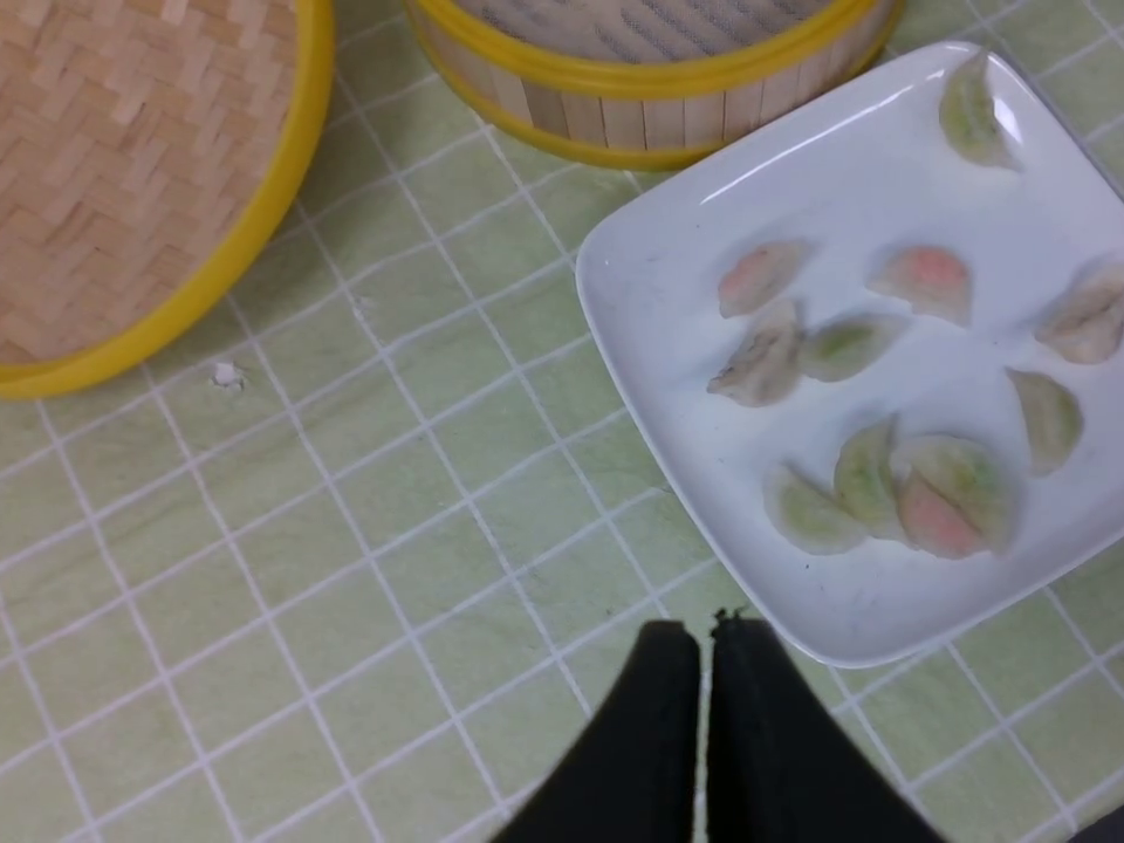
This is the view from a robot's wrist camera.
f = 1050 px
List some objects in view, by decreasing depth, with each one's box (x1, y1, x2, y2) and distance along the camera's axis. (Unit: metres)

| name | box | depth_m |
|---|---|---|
| dumpling | [939, 48, 1021, 170] | 0.494 |
| dumpling | [718, 240, 810, 318] | 0.481 |
| dumpling | [866, 246, 972, 327] | 0.476 |
| dumpling | [800, 314, 907, 382] | 0.468 |
| dumpling | [1006, 369, 1084, 477] | 0.459 |
| dumpling | [707, 301, 802, 407] | 0.452 |
| dumpling | [893, 434, 1016, 553] | 0.451 |
| dumpling | [834, 417, 906, 543] | 0.447 |
| dumpling | [765, 466, 866, 555] | 0.445 |
| bamboo steamer basket | [404, 0, 904, 170] | 0.444 |
| dumpling | [898, 471, 986, 560] | 0.440 |

